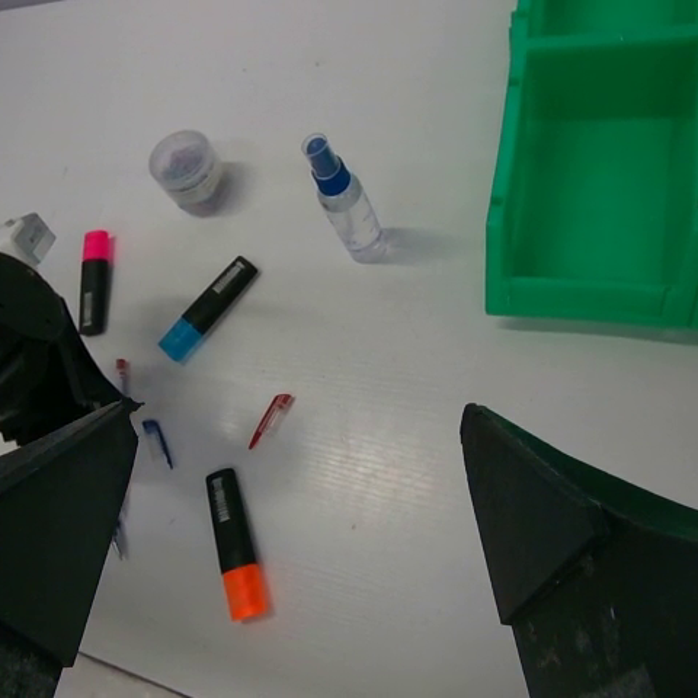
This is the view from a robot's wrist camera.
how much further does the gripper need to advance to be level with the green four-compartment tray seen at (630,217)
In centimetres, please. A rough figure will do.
24 centimeters.

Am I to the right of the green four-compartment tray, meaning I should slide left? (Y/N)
N.

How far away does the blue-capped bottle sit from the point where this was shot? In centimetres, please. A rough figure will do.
38 centimeters.

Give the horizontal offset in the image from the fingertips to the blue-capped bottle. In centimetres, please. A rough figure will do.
2 centimeters right.

